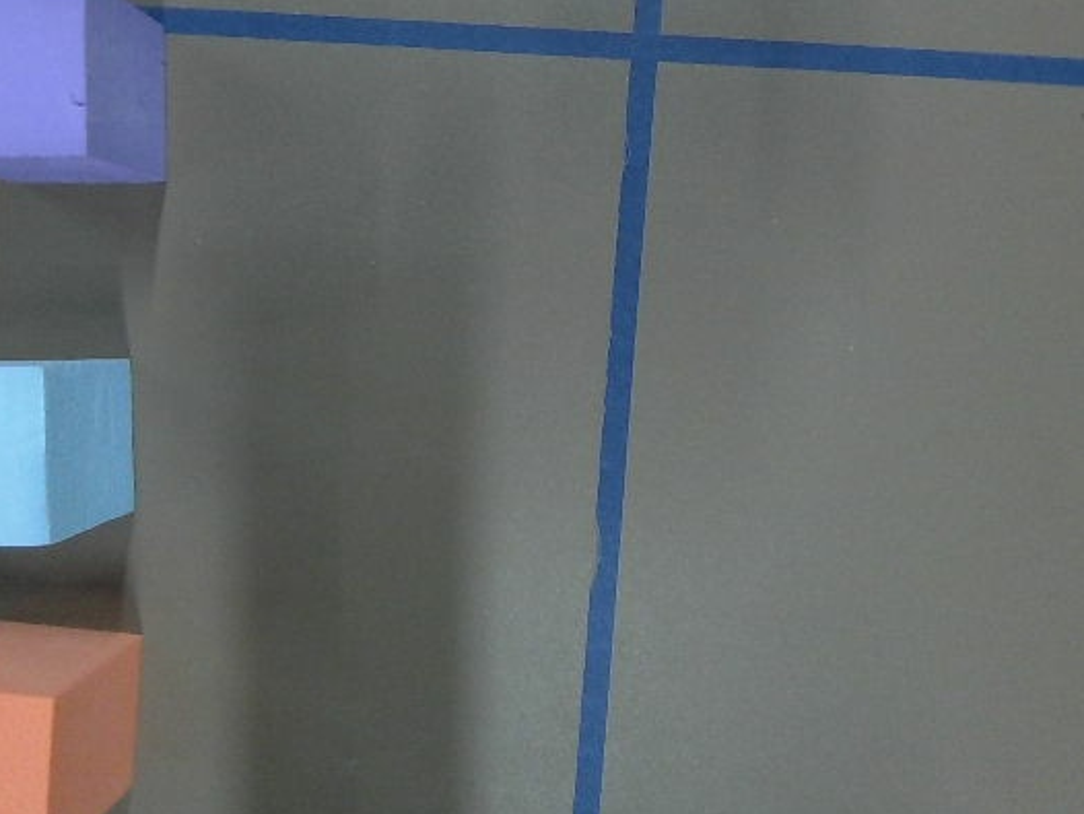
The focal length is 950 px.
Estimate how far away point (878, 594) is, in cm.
36.2
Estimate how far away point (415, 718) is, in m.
0.369
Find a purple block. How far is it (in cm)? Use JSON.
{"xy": [34, 66], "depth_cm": 31.0}
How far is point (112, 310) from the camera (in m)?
0.371
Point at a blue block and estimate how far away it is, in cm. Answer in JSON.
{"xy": [1, 452], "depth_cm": 31.2}
